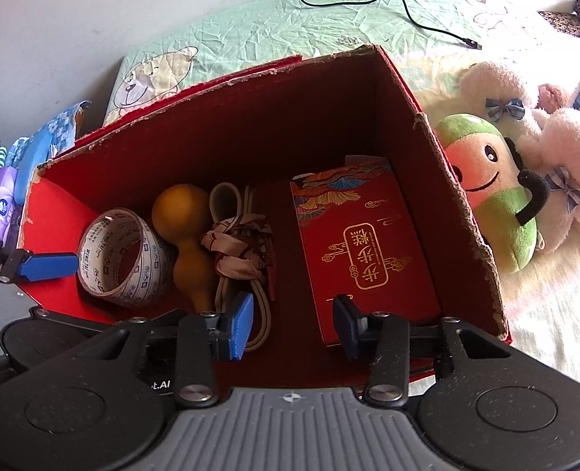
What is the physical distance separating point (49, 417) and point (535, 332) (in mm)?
307

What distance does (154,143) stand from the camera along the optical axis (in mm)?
230

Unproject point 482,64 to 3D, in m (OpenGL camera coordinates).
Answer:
(0.188, 0.164, -0.241)

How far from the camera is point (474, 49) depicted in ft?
1.105

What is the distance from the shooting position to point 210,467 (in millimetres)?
38

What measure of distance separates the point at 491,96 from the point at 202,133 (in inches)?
10.48

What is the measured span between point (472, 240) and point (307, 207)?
13.8 centimetres

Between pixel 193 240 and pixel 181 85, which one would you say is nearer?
pixel 193 240

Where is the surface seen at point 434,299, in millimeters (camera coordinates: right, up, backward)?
(97, -44, -199)

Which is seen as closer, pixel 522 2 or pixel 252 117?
pixel 252 117

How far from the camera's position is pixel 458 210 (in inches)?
5.37

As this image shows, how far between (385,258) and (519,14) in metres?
0.533

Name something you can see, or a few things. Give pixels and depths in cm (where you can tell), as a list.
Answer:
- brown gourd (182,233): 26.4 cm
- blue case (33,160)
- red cardboard box (457,198): 13.6 cm
- red gift box (362,250): 22.3 cm

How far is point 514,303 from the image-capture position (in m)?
0.223

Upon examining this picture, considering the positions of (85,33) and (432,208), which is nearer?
(432,208)

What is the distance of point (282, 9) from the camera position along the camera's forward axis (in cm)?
45.1

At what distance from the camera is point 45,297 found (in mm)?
204

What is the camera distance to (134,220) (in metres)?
0.277
